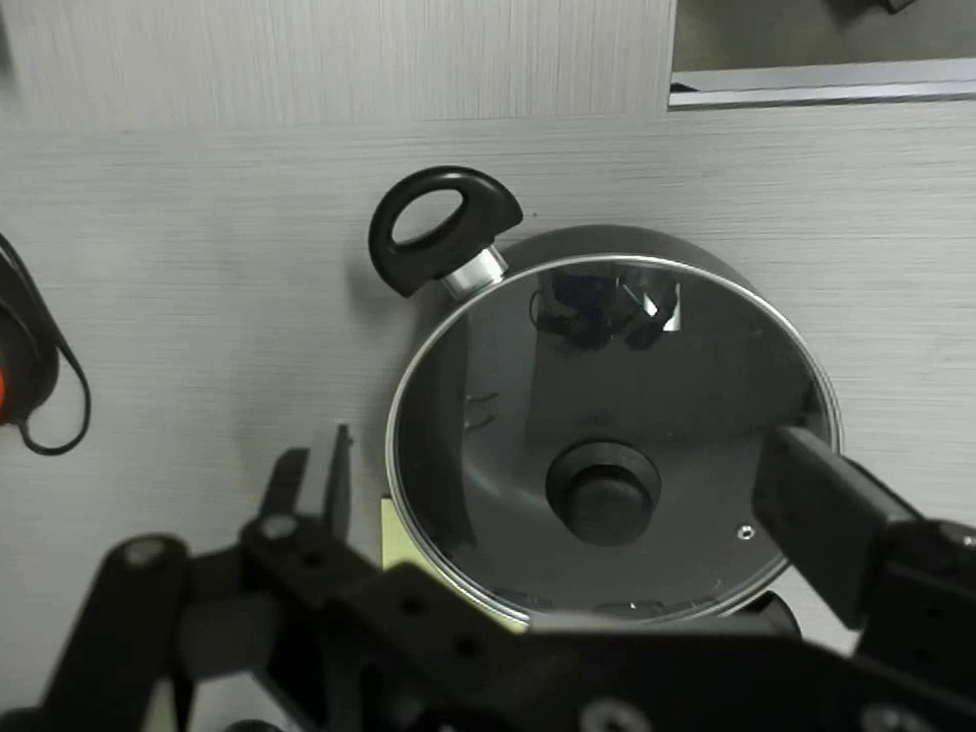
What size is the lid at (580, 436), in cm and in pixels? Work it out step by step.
Physical span ≈ 24.7 cm
Endpoints: (389, 435), (833, 438)
Span in the image = √((833 - 389)² + (438 - 435)²) = 444 px
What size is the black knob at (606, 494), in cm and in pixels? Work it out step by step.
Physical span ≈ 5.7 cm
Endpoints: (549, 472), (651, 512)
Span in the image = √((651 - 549)² + (512 - 472)²) = 110 px
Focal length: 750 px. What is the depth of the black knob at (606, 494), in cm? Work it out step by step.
Depth = focal length · physical span / span in the image = 750 · 5.7 / 110 = 38.9 cm
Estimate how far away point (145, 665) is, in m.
0.087
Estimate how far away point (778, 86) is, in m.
0.444
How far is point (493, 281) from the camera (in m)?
0.414
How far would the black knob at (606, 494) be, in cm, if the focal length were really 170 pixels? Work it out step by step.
Depth = focal length · physical span / span in the image = 170 · 5.7 / 110 = 8.8 cm
